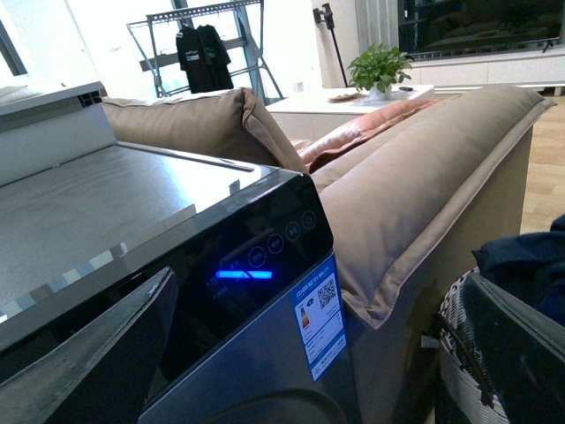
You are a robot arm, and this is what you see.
the grey-and-white woven basket at [452, 354] depth from viewpoint: 57.5 cm
the tan sofa at [424, 177] depth from viewpoint: 60.6 cm
the point at [82, 197] depth from viewpoint: 44.1 cm
the point at [18, 359] depth from viewpoint: 19.8 cm
the point at [400, 113] depth from viewpoint: 101.1 cm
the point at [92, 304] depth from viewpoint: 22.2 cm
